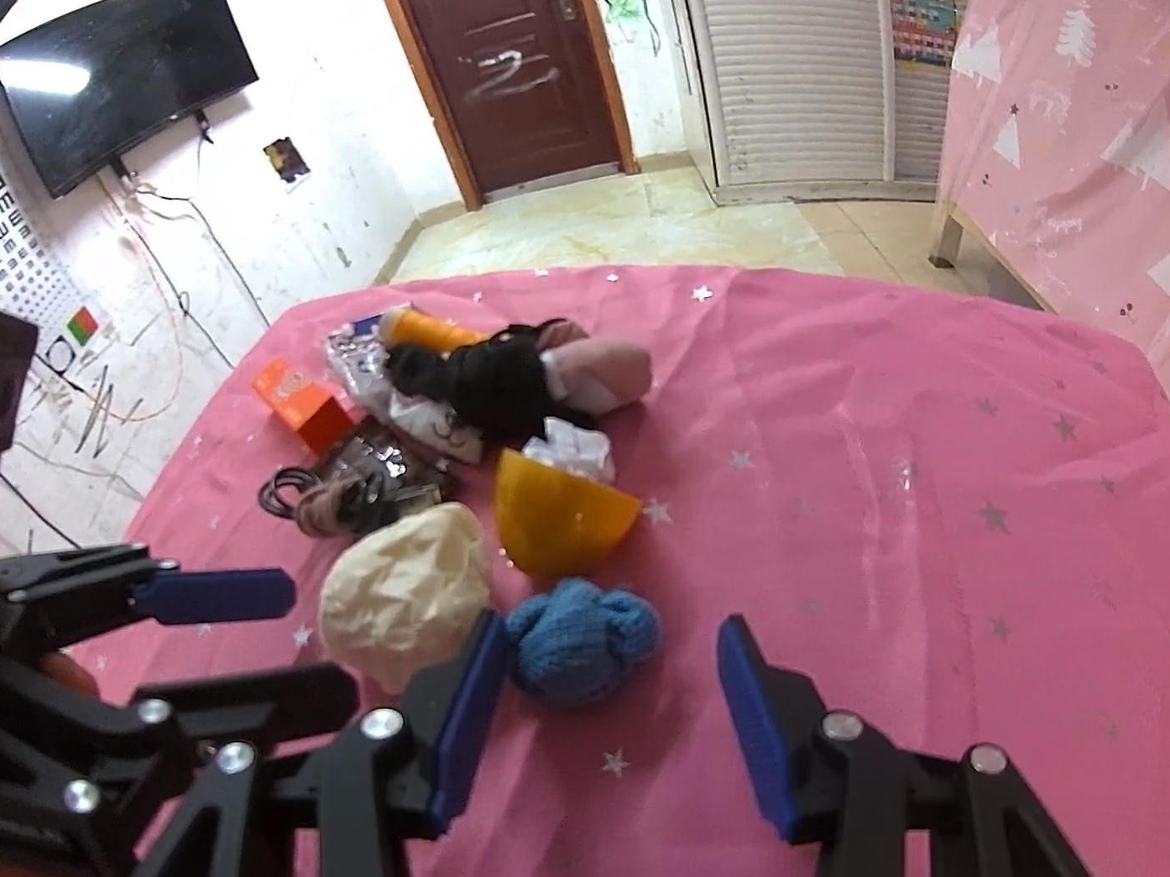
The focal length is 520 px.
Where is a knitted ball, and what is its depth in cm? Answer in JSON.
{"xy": [582, 639], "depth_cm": 11.6}
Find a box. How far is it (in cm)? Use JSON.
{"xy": [300, 404], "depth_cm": 20.6}
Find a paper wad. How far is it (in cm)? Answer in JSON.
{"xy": [405, 593], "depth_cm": 12.4}
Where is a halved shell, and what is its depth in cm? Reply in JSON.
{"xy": [561, 518], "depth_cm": 13.5}
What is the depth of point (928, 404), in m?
0.164
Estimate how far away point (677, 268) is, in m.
0.241
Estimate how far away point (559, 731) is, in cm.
12.9
